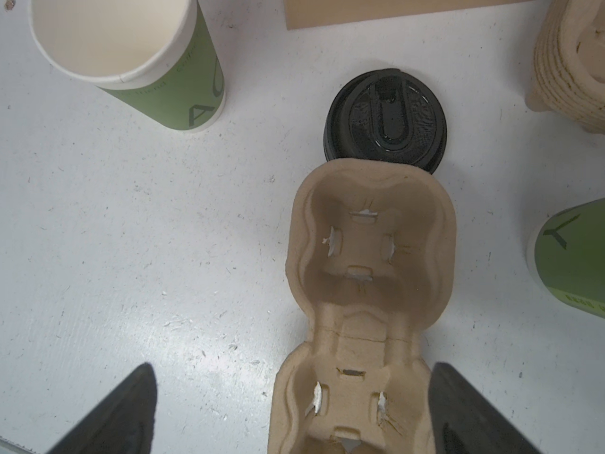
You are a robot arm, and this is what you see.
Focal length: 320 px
Counting only the direction the gripper points, the tan cup carrier at (370,260) is ahead of the jaw tips by 13.1 cm.
In the gripper frame, the vertical correction needed to align with the loose black lid at (385,122) is 3.3 cm up.
Relative to the jaws, the side-to-side position of the loose black lid at (385,122) is 7.7 cm right.
The picture puts the loose black lid at (385,122) at a depth of 22.2 cm.
The left-right offset of the tan cup carrier at (370,260) with respect to the end effector is 7.1 cm right.
